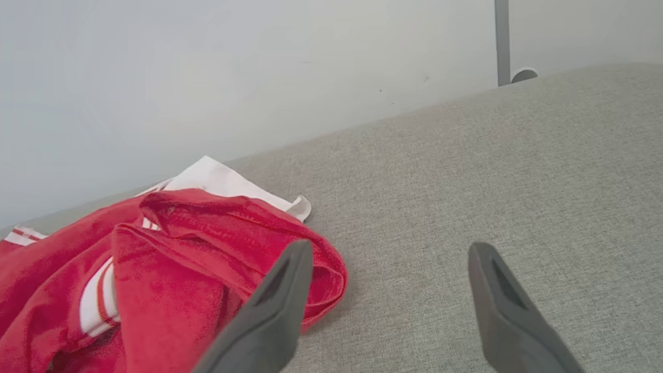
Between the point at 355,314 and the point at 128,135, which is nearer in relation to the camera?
the point at 355,314

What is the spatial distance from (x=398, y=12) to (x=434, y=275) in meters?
0.363

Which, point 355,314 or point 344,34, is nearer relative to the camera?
point 355,314

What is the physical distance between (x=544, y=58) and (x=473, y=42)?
159mm

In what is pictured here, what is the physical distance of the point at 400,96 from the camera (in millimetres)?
535

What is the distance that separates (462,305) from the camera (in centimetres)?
19.9

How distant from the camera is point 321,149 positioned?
368 millimetres

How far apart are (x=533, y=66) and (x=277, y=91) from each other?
0.384 meters

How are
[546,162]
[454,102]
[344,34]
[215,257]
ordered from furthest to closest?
[344,34] > [454,102] > [546,162] > [215,257]

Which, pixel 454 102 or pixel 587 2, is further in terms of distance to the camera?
pixel 587 2

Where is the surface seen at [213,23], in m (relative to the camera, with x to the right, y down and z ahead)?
(-0.136, -0.188, 0.480)

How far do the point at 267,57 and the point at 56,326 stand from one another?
374 millimetres

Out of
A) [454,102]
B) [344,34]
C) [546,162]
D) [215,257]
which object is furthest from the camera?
[344,34]

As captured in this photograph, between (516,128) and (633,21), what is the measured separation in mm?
429

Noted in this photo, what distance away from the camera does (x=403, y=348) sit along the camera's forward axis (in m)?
0.192

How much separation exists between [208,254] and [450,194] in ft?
0.504

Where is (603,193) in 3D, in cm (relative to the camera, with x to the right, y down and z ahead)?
(16.7, 0.5, 22.7)

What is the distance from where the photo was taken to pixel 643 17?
1.734ft

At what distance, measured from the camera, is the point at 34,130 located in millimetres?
561

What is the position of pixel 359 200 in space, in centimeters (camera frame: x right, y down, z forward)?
(2.0, 1.0, 28.4)

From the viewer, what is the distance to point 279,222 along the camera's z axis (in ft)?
0.662

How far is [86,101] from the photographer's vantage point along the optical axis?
53.8 centimetres

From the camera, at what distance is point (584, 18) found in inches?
20.94
